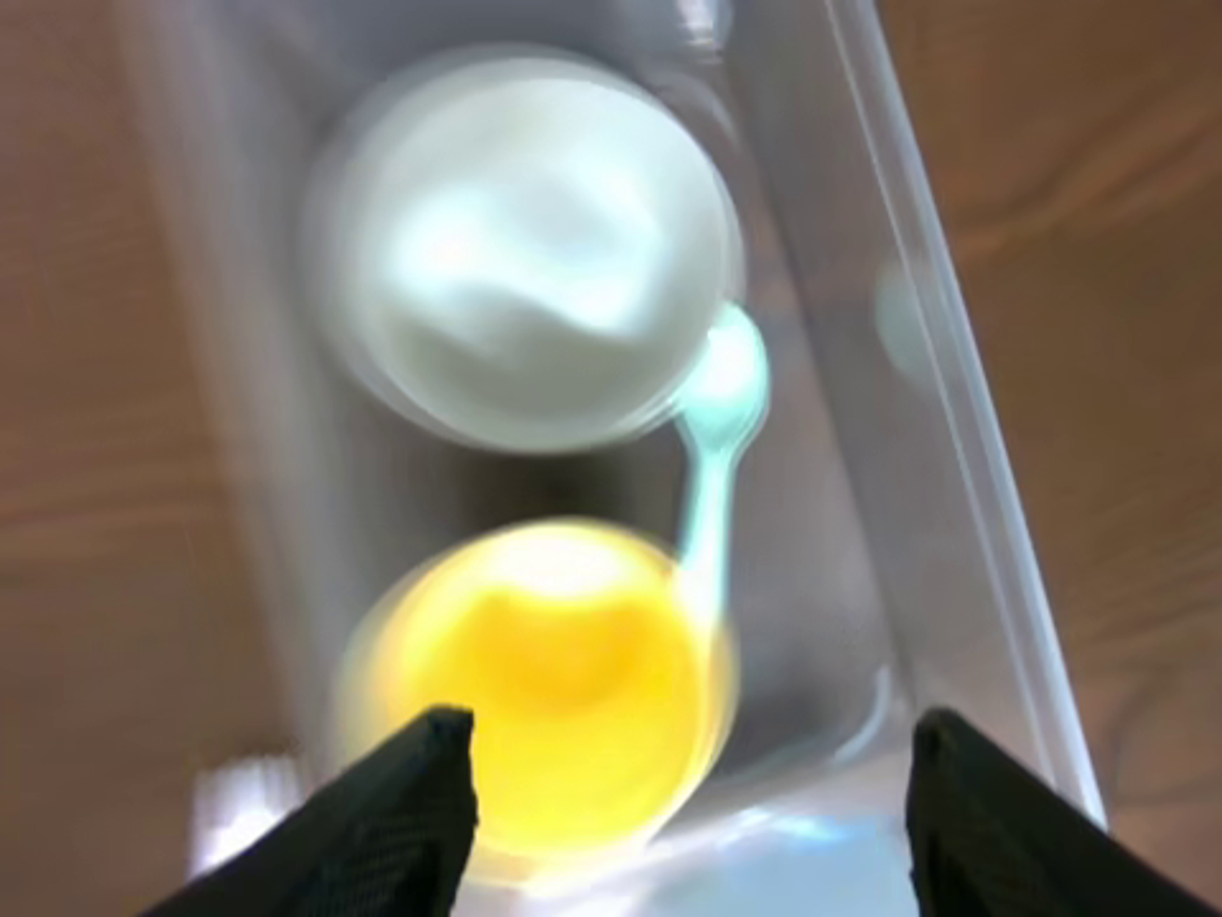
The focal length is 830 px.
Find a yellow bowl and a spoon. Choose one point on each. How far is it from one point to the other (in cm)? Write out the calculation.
Yellow bowl: at (538, 627), depth ≈ 19.3 cm
Spoon: at (719, 406), depth ≈ 30.9 cm
Gap in the image plane ≈ 7.6 cm
Depth gap = 30.9 - 19.3 = 11.6 cm
Straight-line distance = √(gap in the image plane² + depth gap²) = √(7.6² + 11.6²) = 13.9 cm
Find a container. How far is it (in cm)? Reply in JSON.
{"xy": [889, 615], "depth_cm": 31.6}
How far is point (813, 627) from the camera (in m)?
0.311
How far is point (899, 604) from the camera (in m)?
0.317
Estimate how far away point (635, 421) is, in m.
0.251
